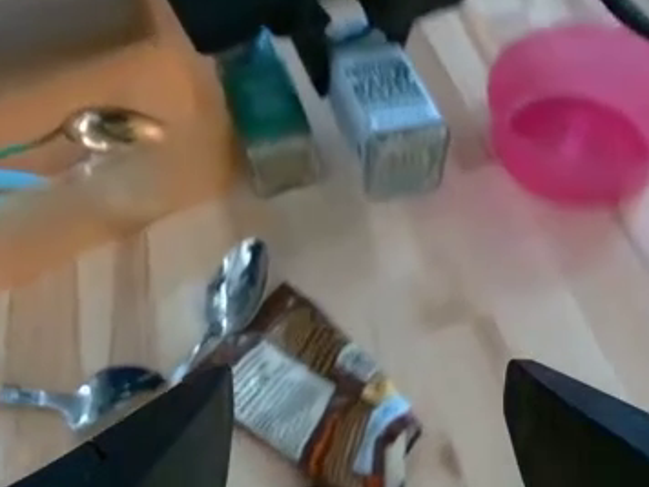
Ranking the objects by how close they appear to the image's bottom edge, closest first, does the small brown snack packet at (327, 404) rank above the green-labelled jar?
Answer:
yes
Judging by the camera image, is 'the gripper is not to the right of the green-labelled jar' true or false?
Answer:
false
